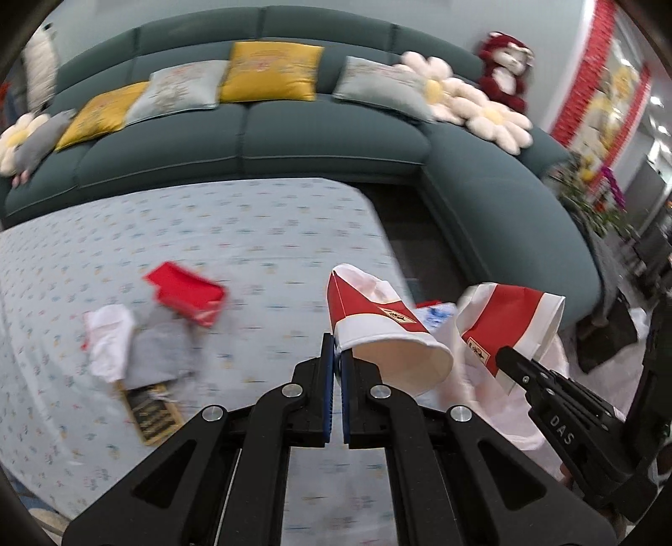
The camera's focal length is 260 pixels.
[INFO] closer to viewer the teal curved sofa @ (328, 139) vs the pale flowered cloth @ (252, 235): pale flowered cloth
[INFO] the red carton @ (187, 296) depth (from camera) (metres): 0.24
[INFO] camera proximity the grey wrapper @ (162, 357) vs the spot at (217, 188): grey wrapper @ (162, 357)
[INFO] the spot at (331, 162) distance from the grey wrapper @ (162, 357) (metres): 0.80
